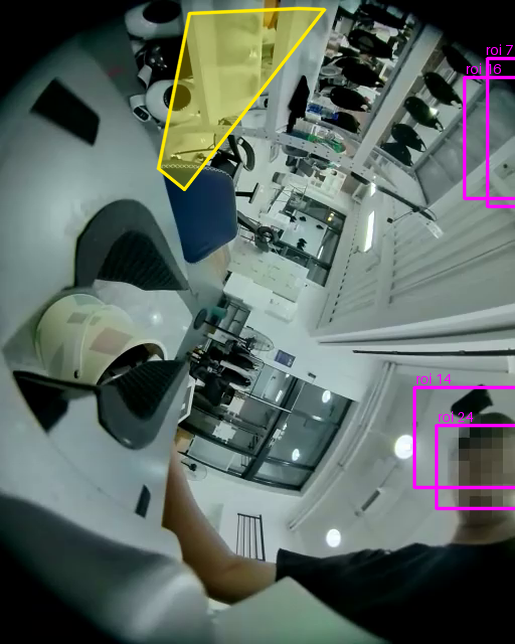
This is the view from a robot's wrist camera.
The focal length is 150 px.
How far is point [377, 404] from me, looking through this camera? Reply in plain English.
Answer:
Seen from the camera, point [377, 404] lies at a depth of 10.3 ft.
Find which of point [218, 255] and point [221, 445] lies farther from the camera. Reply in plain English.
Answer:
Of the pair point [218, 255] and point [221, 445], the one farther out is point [221, 445].
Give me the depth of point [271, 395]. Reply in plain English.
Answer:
From the viewpoint of this photo, point [271, 395] is 12.2 ft away.
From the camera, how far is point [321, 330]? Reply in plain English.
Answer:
The depth at point [321, 330] is 10.8 ft.
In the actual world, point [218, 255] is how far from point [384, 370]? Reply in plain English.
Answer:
A straight line from point [218, 255] to point [384, 370] would be 16.2 ft long.
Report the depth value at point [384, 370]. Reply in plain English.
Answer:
From where the picture was taken, point [384, 370] is about 11.1 ft away.
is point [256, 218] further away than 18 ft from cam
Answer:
No
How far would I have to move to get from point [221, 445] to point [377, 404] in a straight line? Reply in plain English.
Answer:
The straight-line distance between point [221, 445] and point [377, 404] is 14.2 ft.
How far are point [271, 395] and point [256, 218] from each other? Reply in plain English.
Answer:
The straight-line distance between point [271, 395] and point [256, 218] is 15.4 ft.
